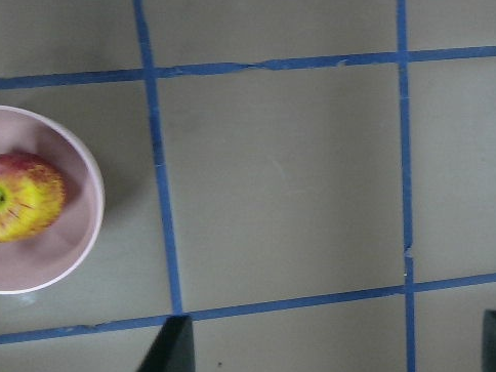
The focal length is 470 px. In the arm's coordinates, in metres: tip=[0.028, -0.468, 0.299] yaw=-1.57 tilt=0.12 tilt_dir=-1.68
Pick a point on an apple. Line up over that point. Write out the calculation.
Apple: pixel (15, 188)
Going straight down, the gripper lands at: (274, 181)
Error right in the picture ≈ -0.203 m
Error up in the picture ≈ 0.013 m
Picture right, in the arm's axes = (cos(yaw), sin(yaw)) = (cos(-1.57), sin(-1.57)) = (0.001, -1.000)
Picture up, in the arm's axes = (-sin(yaw), cos(yaw)) = (1.000, 0.001)
Move = error right × picture right + error up × picture up = -0.203 × (0.001, -1.000) + 0.013 × (1.000, 0.001) = (0.013, 0.203) m
Target = tip + move = (0.028, -0.468) + (0.013, 0.203) = (0.041, -0.265) m
Length of the move = √(0.013² + 0.203²) = 0.203 m
Lined up before the move (within 0.02 m)? 0.203 ≥ 0.02, so no
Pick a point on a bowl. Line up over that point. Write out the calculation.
Bowl: pixel (13, 267)
Going straight down, the gripper lands at: (274, 181)
Error right in the picture ≈ -0.224 m
Error up in the picture ≈ -0.060 m
Picture right, in the arm's axes = (cos(yaw), sin(yaw)) = (cos(-1.57), sin(-1.57)) = (0.001, -1.000)
Picture up, in the arm's axes = (-sin(yaw), cos(yaw)) = (1.000, 0.001)
Move = error right × picture right + error up × picture up = -0.224 × (0.001, -1.000) + (-0.060) × (1.000, 0.001) = (-0.060, 0.224) m
Target = tip + move = (0.028, -0.468) + (-0.060, 0.224) = (-0.032, -0.244) m
Length of the move = √((-0.060)² + 0.224²) = 0.232 m
Lined up before the move (within 0.02 m)? 0.232 ≥ 0.02, so no
